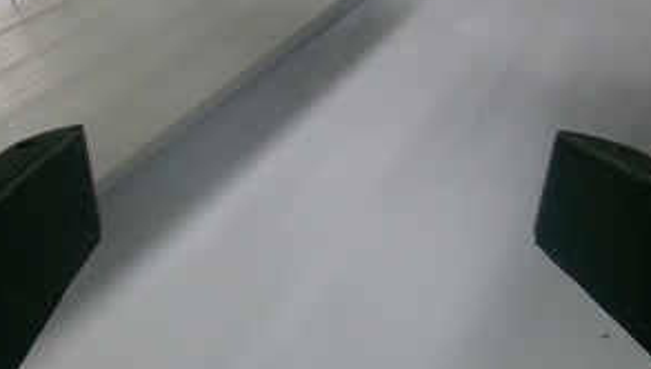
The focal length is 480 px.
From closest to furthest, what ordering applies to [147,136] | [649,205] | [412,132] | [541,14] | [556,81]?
[649,205], [147,136], [412,132], [556,81], [541,14]

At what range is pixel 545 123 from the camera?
32.4 centimetres

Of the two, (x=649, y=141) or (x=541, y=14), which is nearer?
(x=649, y=141)

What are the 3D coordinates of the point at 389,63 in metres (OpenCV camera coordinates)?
(0.044, -0.084, 0.335)

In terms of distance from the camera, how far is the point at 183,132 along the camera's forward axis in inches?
10.77

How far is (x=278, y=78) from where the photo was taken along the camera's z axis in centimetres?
31.0

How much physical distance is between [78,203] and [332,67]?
26.0cm

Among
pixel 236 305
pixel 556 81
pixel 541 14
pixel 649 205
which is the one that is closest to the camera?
pixel 649 205

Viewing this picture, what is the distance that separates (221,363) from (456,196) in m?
0.154

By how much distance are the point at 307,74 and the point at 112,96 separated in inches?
4.88

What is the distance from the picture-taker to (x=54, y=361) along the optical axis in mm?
196

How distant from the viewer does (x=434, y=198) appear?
0.903ft

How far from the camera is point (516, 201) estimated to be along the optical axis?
283 millimetres

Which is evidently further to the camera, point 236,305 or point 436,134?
point 436,134

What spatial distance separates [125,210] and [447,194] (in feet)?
0.573

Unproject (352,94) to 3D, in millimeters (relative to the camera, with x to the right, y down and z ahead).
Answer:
(17, -58, 312)

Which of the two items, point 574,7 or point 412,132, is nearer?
point 412,132

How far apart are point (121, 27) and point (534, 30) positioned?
305 millimetres

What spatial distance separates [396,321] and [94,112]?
0.627 ft

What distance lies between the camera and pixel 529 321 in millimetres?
242

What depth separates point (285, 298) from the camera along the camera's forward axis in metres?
0.228

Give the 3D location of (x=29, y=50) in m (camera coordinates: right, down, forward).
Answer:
(-0.178, -0.081, 0.272)

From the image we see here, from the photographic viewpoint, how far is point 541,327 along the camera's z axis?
241 millimetres
